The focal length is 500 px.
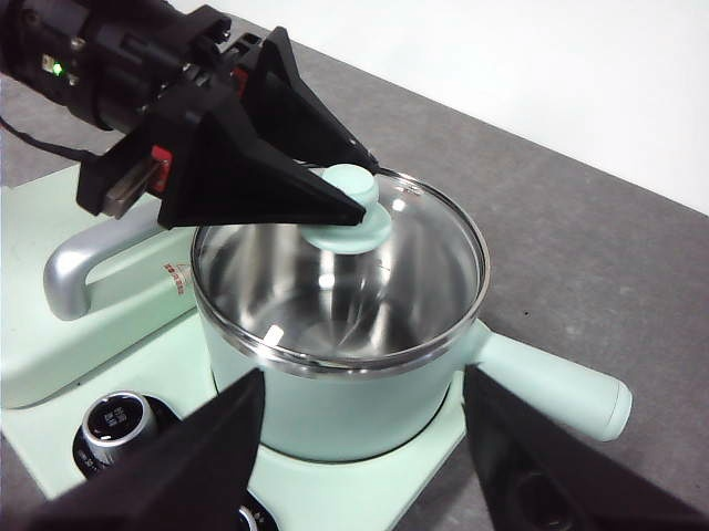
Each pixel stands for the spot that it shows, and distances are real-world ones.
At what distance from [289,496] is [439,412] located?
0.100 meters

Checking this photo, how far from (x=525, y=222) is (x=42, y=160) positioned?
0.544 metres

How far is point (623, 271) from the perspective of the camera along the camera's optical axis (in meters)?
0.508

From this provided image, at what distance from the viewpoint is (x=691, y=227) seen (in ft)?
1.896

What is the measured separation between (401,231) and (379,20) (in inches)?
23.33

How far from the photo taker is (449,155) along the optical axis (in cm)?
65.2

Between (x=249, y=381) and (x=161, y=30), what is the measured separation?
16.1 cm

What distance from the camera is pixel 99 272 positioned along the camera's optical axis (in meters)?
0.305

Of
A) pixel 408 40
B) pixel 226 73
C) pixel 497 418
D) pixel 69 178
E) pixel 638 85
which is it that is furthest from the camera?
pixel 408 40

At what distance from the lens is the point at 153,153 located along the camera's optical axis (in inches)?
7.57

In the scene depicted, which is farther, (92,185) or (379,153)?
(379,153)

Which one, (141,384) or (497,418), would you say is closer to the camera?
(497,418)

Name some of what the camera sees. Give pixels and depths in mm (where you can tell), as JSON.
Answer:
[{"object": "glass lid", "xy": [427, 260]}, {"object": "steamer", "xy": [345, 410], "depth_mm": 239}]

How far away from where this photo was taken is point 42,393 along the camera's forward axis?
0.282m

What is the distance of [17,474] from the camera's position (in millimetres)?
310

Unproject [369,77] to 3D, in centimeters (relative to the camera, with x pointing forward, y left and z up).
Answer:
(81.6, -1.0, 30.3)

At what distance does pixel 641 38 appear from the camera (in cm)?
56.4

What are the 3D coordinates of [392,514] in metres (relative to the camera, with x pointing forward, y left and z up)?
(0.260, -0.015, -0.130)
